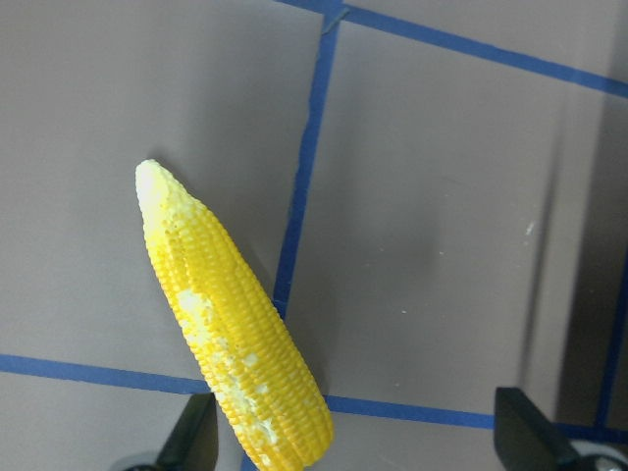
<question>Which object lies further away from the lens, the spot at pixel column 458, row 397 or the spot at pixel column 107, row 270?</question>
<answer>spot at pixel column 458, row 397</answer>
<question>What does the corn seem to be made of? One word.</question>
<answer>Plastic</answer>
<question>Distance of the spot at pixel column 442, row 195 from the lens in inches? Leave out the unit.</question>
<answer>11.5</answer>
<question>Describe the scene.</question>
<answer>A bright yellow ear of corn, likely a toy, lies at an angle on a flat grey surface marked with blue lines. Dark gripper fingers show at the bottom edge of the view. A dark area runs along the right side.</answer>
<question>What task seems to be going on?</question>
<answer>Possibly picking up the toy corn</answer>
